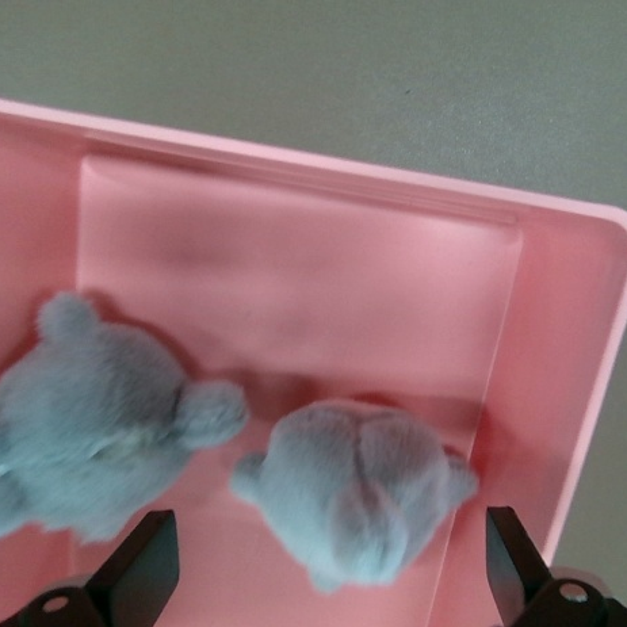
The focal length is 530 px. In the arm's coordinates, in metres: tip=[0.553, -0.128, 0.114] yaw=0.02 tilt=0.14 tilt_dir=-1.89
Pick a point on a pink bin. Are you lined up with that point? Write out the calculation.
Pink bin: at (304, 276)
Spot straight below the gripper: (345, 432)
Gap right in the image: about -0.024 m
Gap up in the image: about 0.059 m
Image right, in the arm's axes = (cos(yaw), sin(yaw)) = (cos(0.02), sin(0.02)) = (1.000, 0.020)
Image up, in the arm's axes = (-sin(yaw), cos(yaw)) = (-0.020, 1.000)
Move = gap right * image right + gap up * image up = -0.024 * (1.000, 0.020) + 0.059 * (-0.020, 1.000) = (-0.025, 0.059) m
Target = tip + move = (0.553, -0.128) + (-0.025, 0.059) = (0.528, -0.069) m
Distance to move = sqrt((-0.025)^2 + 0.059^2) = 0.064 m
Lined up (within 0.02 m)? 0.064 >= 0.02, so no
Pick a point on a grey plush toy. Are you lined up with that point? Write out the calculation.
Grey plush toy: at (87, 429)
Spot straight below the gripper: (345, 432)
Gap right in the image: about -0.103 m
Gap up in the image: about 0.008 m
Image right, in the arm's axes = (cos(yaw), sin(yaw)) = (cos(0.02), sin(0.02)) = (1.000, 0.020)
Image up, in the arm's axes = (-sin(yaw), cos(yaw)) = (-0.020, 1.000)
Move = gap right * image right + gap up * image up = -0.103 * (1.000, 0.020) + 0.008 * (-0.020, 1.000) = (-0.103, 0.006) m
Target = tip + move = (0.553, -0.128) + (-0.103, 0.006) = (0.450, -0.122) m
Distance to move = sqrt((-0.103)^2 + 0.006^2) = 0.103 m
Lined up (within 0.02 m)? 0.103 >= 0.02, so no
